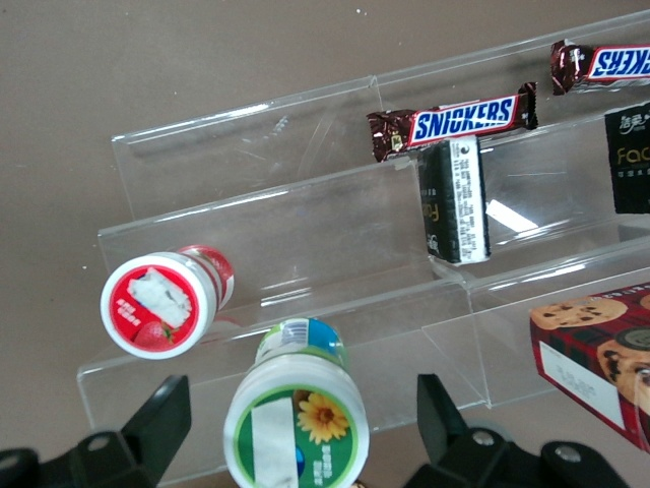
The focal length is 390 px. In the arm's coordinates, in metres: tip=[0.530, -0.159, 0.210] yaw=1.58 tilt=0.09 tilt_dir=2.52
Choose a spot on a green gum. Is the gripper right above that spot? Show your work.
Green gum: at (296, 416)
Where the gripper would land: (305, 379)
Error right in the picture ~ -0.003 m
Error up in the picture ~ -0.008 m
Picture right, in the arm's axes = (cos(yaw), sin(yaw)) = (cos(1.58), sin(1.58)) = (-0.009, 1.000)
Picture up, in the arm's axes = (-sin(yaw), cos(yaw)) = (-1.000, -0.009)
Move = error right * picture right + error up * picture up = -0.003 * (-0.009, 1.000) + (-0.008) * (-1.000, -0.009) = (0.008, -0.003) m
New position = tip + move = (0.530, -0.159) + (0.008, -0.003) = (0.538, -0.162) m
Distance to move = sqrt(0.008**2 + (-0.003)**2) = 0.009 m
Lined up (within 0.02 m)? 0.009 < 0.02, so yes
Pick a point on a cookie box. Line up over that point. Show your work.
Cookie box: at (599, 351)
Where the gripper would land: (305, 379)
Error right in the picture ~ 0.130 m
Error up in the picture ~ 0.003 m
Picture right, in the arm's axes = (cos(yaw), sin(yaw)) = (cos(1.58), sin(1.58)) = (-0.009, 1.000)
Picture up, in the arm's axes = (-sin(yaw), cos(yaw)) = (-1.000, -0.009)
Move = error right * picture right + error up * picture up = 0.130 * (-0.009, 1.000) + 0.003 * (-1.000, -0.009) = (-0.004, 0.130) m
New position = tip + move = (0.530, -0.159) + (-0.004, 0.130) = (0.526, -0.029) m
Distance to move = sqrt((-0.004)**2 + 0.130**2) = 0.130 m
Lined up before moving (within 0.02 m)? 0.130 >= 0.02, so no
